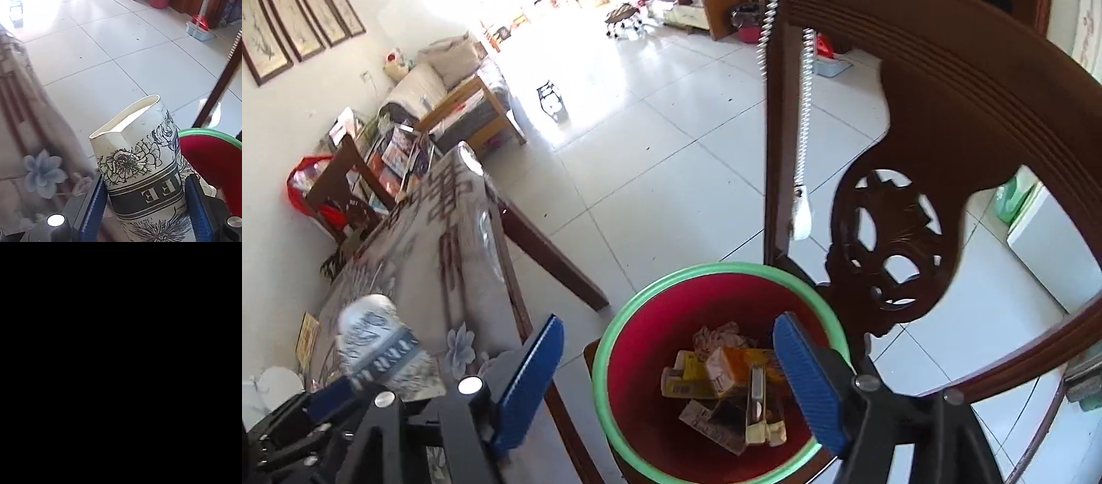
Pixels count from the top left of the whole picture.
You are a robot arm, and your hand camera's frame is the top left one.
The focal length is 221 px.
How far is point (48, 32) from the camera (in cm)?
164.9
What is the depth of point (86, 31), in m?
1.701
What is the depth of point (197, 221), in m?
0.089
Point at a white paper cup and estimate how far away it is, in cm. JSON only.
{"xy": [146, 181], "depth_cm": 10.4}
